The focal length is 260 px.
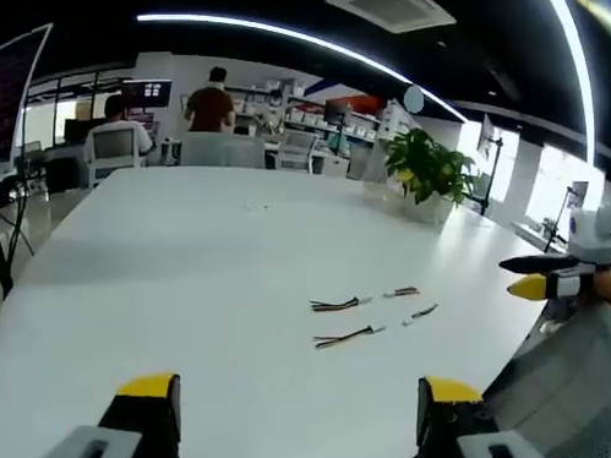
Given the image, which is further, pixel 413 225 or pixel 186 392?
pixel 413 225

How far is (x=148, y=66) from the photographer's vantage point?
3.87m

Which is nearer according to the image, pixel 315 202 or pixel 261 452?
pixel 261 452

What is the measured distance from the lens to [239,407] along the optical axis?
165 millimetres

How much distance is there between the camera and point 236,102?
5.16 meters

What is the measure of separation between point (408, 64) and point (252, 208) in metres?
5.04

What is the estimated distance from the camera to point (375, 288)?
38.5 cm

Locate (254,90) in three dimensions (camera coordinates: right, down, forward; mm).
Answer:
(-1128, -3151, 5148)

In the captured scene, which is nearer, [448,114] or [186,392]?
[186,392]

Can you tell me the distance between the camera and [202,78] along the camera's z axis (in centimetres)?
457.2

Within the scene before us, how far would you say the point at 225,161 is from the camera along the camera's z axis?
1300 millimetres

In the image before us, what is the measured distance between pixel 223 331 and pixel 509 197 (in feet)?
18.12

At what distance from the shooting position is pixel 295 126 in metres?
5.77

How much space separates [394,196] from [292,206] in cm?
43.5

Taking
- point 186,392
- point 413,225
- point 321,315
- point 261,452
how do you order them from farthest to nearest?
point 413,225 → point 321,315 → point 186,392 → point 261,452

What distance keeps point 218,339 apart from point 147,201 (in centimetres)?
49.2

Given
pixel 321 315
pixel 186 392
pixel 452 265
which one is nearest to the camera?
pixel 186 392

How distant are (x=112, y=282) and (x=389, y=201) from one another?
91.8 cm

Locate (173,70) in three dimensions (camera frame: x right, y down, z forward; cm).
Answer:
(-271.9, -343.0, 417.5)

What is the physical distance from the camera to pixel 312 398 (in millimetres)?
187

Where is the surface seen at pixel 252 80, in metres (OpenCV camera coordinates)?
(-1.172, -3.431, 5.136)

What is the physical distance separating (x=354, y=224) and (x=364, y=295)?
1.094ft

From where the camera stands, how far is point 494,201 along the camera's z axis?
4202mm
